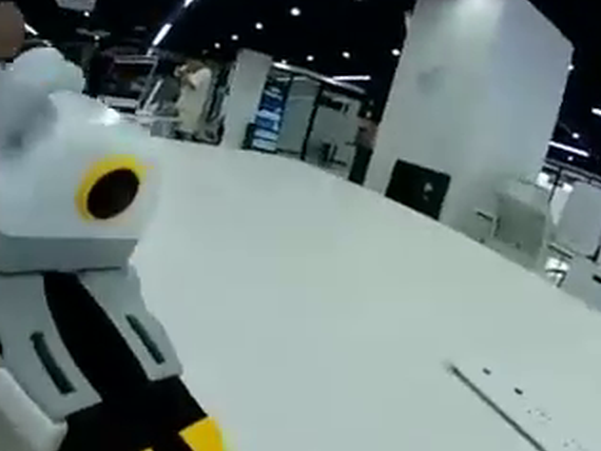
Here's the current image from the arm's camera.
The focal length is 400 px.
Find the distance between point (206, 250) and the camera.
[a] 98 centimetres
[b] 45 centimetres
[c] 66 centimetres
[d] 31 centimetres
[b]

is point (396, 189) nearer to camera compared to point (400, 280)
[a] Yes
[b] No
[b]

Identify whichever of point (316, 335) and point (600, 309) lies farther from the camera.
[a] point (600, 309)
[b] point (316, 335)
[a]

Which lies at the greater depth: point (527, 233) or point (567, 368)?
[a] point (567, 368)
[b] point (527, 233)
[b]

